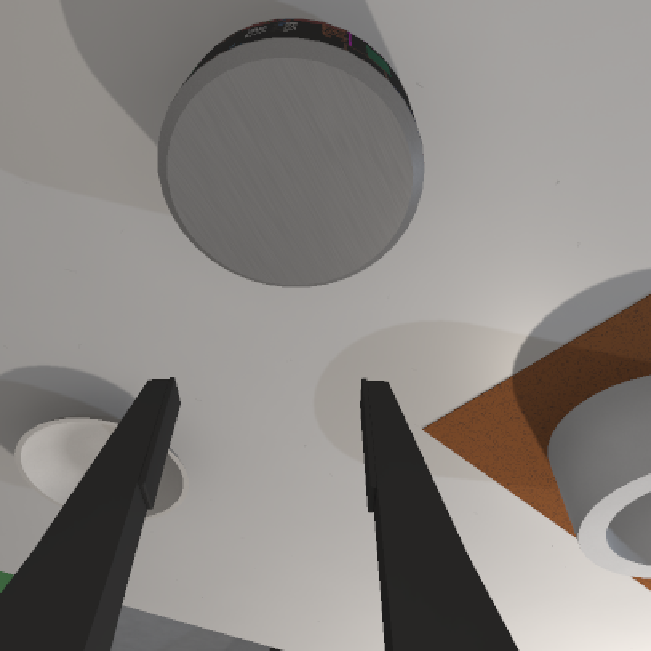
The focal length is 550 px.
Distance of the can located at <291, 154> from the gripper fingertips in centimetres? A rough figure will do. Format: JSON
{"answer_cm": 8}
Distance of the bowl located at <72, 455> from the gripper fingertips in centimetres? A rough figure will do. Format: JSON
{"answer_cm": 25}
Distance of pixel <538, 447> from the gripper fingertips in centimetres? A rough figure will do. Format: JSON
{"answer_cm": 24}
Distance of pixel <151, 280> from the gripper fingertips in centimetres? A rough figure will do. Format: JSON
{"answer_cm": 15}
